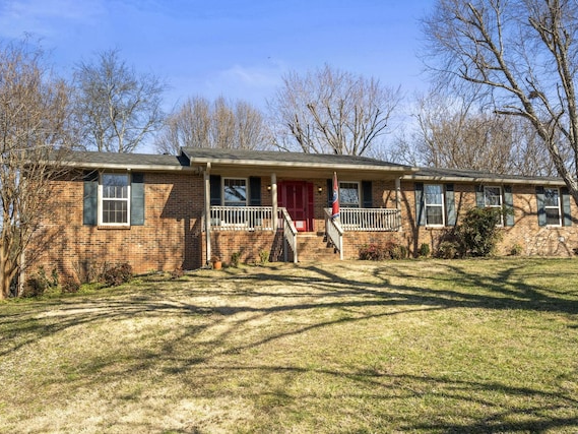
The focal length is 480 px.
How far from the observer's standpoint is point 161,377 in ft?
18.8

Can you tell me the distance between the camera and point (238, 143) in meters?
33.0

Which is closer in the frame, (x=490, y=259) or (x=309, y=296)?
(x=309, y=296)

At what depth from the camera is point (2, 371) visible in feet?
20.9

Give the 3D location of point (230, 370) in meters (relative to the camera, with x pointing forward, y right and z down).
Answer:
(5.84, -0.72, 1.87)

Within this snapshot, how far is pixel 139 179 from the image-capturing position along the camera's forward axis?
47.8 feet

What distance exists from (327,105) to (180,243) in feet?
62.6

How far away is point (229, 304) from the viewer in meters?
9.21

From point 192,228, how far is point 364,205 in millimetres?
6145

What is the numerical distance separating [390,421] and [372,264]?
945cm

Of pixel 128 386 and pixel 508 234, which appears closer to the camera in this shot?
pixel 128 386

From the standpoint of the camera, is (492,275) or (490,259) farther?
(490,259)

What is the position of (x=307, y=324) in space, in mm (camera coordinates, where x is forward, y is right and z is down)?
(7654, 293, 1720)

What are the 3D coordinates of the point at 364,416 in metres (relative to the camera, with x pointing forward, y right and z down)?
(4.43, 0.70, 1.84)

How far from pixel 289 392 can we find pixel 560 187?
1845 centimetres

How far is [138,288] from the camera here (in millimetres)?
11535

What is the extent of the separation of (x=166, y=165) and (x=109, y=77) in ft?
68.7

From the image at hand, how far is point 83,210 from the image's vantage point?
13.9m

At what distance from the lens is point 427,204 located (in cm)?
1770

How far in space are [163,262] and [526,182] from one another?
45.7 feet

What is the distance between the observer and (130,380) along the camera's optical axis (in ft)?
18.7

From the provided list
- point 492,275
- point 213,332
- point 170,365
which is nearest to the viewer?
point 170,365

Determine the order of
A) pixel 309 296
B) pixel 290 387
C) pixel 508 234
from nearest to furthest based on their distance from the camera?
pixel 290 387
pixel 309 296
pixel 508 234
